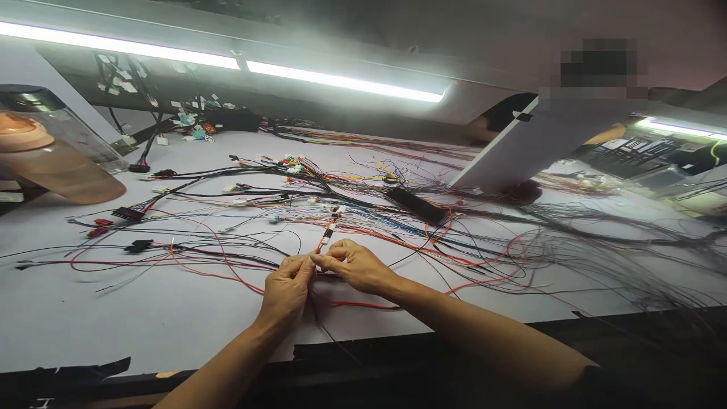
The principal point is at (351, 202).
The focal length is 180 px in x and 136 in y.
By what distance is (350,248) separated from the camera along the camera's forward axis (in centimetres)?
26.5

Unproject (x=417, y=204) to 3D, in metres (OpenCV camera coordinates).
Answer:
(0.232, 0.008, 0.629)

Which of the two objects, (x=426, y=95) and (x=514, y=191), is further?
(x=514, y=191)

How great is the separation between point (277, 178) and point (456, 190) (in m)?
0.553

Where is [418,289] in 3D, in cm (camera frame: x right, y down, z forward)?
(7.9, 13.6, 21.2)

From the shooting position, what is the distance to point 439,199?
53.7cm

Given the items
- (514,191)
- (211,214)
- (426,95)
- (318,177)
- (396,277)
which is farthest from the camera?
(514,191)

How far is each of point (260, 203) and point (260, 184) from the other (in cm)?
8.2

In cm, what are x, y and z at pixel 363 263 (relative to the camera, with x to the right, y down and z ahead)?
(1.6, 10.6, 23.7)

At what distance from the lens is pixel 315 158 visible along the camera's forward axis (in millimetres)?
610

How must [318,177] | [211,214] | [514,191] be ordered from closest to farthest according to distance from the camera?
[211,214]
[318,177]
[514,191]

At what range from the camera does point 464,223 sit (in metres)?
0.480

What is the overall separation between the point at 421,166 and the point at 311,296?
65.3 cm

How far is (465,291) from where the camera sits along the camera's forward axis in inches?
13.10

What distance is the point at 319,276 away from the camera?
32.2 centimetres

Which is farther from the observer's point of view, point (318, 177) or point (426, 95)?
point (318, 177)

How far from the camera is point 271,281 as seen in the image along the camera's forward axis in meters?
0.243

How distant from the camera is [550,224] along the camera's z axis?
55.0cm

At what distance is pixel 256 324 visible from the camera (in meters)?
0.211

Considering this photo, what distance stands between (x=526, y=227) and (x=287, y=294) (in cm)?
65.0

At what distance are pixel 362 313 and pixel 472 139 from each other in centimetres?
144.1

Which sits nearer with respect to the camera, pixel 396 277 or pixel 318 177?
pixel 396 277

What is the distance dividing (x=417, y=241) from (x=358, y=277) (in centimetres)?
22.3
